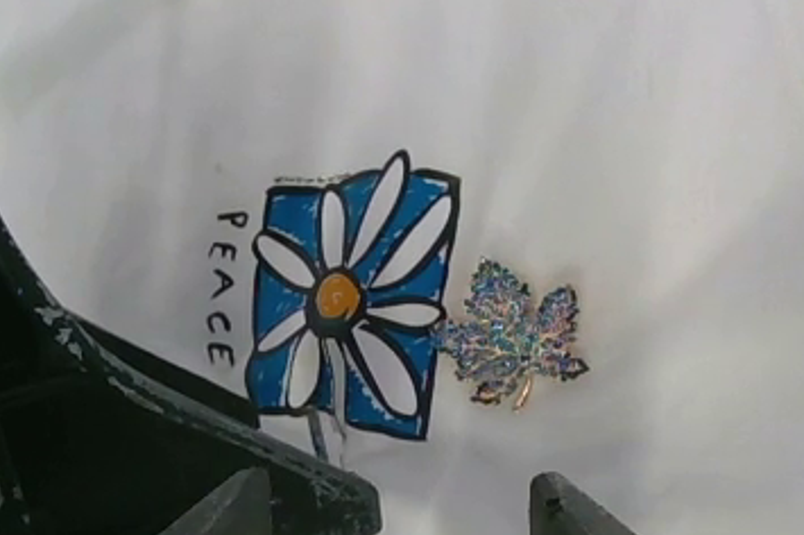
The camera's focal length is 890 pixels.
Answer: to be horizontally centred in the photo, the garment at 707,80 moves left.
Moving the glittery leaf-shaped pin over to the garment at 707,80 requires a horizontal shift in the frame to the right.
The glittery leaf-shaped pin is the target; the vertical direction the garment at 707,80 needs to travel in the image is down.
